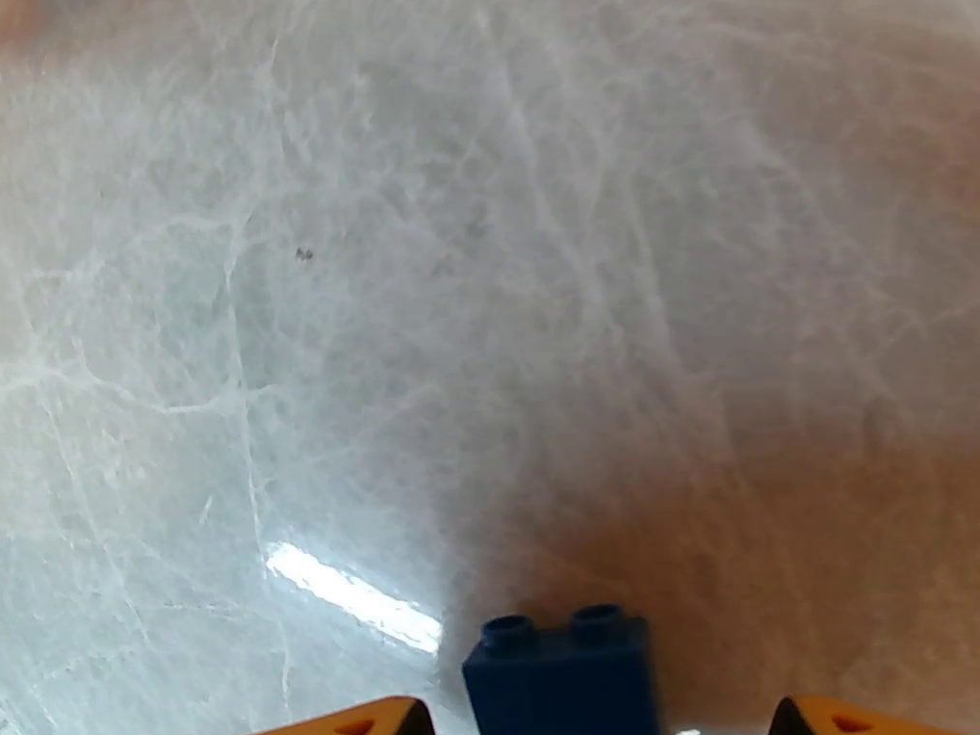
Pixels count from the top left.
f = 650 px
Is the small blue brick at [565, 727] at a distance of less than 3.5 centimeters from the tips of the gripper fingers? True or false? True.
